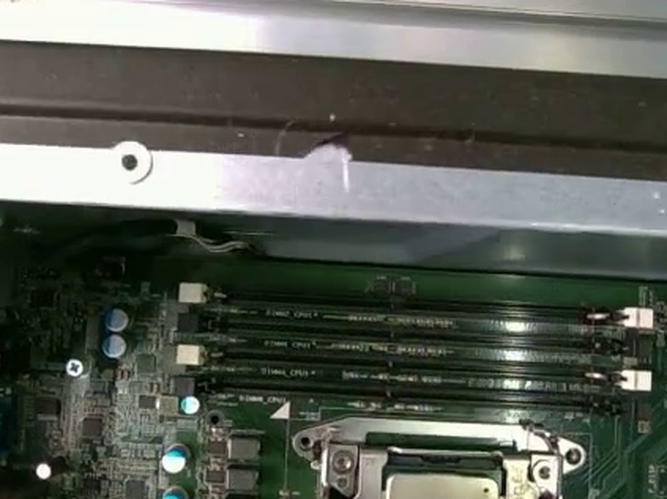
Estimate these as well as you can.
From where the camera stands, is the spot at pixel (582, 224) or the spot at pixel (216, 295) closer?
The spot at pixel (582, 224) sits closer.
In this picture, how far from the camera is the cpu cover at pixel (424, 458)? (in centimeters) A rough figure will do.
Its depth is about 21 centimetres.
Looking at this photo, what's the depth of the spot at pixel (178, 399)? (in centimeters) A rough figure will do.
Roughly 21 centimetres from the viewpoint.
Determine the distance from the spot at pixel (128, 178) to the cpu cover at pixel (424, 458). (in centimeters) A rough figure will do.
About 17 centimetres.
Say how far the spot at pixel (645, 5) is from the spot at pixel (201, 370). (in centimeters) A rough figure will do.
The distance is about 23 centimetres.
